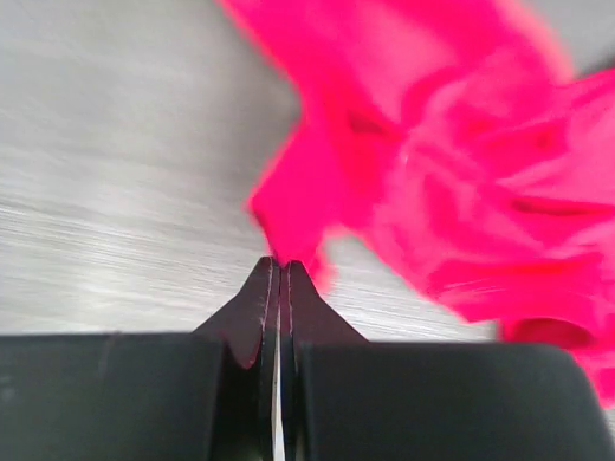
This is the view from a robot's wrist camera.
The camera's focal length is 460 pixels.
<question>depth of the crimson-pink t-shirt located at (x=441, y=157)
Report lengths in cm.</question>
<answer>27.2 centimeters</answer>
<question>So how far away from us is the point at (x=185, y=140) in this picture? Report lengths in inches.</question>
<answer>11.1 inches</answer>
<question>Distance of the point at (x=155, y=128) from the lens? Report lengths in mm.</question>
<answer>280 millimeters</answer>
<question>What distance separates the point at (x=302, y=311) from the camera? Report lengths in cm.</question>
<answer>9.9 centimeters</answer>
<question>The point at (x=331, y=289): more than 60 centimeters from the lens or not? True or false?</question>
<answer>False</answer>
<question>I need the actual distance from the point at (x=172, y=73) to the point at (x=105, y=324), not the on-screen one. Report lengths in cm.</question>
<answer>16.2 centimeters</answer>
